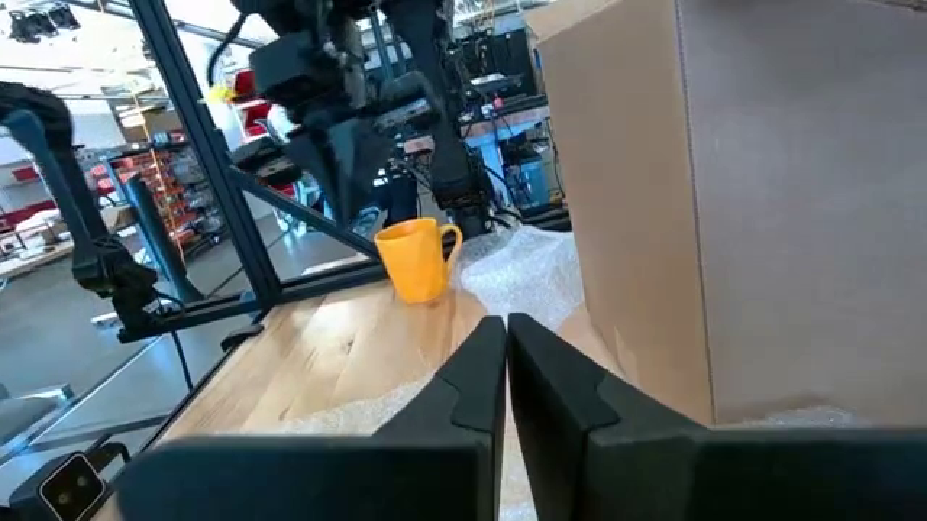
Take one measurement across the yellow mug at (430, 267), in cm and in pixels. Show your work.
True span ≈ 11.0 cm
Edge pixels: (411, 220), (441, 294)
Span in pixels = √((441 - 411)² + (294 - 220)²) = 80 px
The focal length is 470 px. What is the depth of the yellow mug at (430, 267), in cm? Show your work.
Distance from the camera = focal length · true span / span in pixels = 470 · 11.0 / 80 = 64.6 cm
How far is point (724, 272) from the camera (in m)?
0.198
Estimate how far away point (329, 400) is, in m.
0.469
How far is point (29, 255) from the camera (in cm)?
250.2
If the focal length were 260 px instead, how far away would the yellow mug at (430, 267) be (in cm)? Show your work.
Distance from the camera = focal length · true span / span in pixels = 260 · 11.0 / 80 = 35.8 cm
